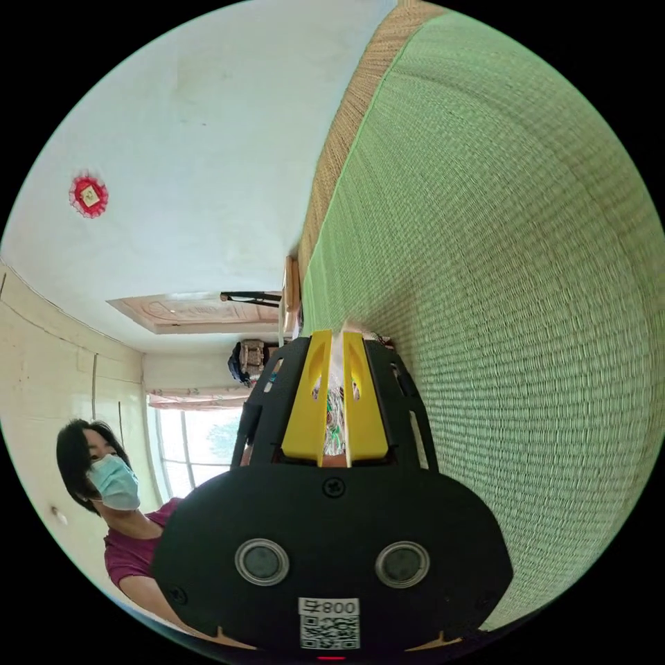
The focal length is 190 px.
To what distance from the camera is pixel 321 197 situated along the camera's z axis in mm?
540

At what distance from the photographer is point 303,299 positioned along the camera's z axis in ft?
3.011

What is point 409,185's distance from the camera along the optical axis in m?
0.176

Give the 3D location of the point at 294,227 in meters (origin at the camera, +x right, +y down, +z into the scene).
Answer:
(-0.213, -0.547, 0.864)

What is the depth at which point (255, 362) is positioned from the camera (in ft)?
8.201

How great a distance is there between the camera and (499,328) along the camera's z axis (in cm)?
10.6

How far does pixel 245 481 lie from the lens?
4.3 centimetres

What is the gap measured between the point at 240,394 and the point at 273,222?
3.038 metres

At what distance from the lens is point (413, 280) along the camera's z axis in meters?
0.196

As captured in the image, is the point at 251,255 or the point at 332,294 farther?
the point at 251,255

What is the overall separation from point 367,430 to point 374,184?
33.4cm

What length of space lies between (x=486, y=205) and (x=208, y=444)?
4.341 meters

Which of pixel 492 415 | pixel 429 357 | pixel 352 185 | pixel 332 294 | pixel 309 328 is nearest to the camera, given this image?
pixel 492 415

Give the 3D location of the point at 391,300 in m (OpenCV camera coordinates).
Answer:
(0.070, -0.048, 0.239)

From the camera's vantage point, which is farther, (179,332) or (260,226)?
(179,332)

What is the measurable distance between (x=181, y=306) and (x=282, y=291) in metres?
1.223

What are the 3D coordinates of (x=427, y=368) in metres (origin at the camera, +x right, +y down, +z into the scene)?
(0.090, 0.030, 0.180)

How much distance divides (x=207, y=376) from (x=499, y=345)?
3.808 m

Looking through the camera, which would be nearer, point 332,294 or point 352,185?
point 352,185

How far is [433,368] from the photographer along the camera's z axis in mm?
170

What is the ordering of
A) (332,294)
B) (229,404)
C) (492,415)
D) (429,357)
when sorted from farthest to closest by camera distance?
1. (229,404)
2. (332,294)
3. (429,357)
4. (492,415)

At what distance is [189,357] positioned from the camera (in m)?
2.917

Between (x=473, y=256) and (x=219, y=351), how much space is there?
371.0 centimetres
